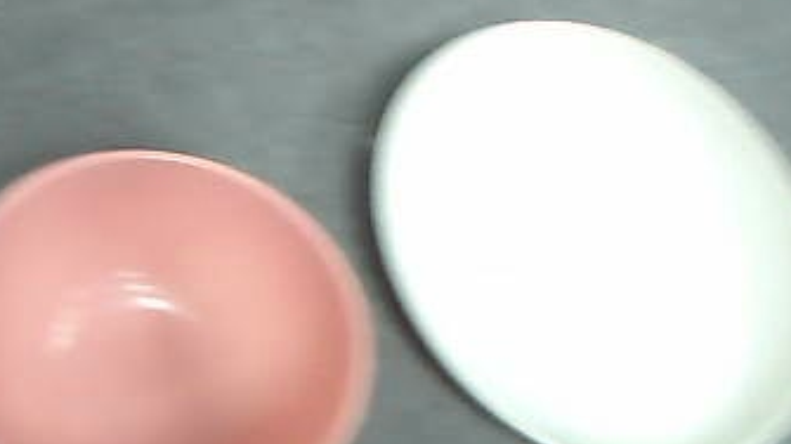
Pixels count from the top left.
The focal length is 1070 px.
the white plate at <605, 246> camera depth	45cm
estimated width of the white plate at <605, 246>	21cm
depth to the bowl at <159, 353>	37cm
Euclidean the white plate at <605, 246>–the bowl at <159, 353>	19cm
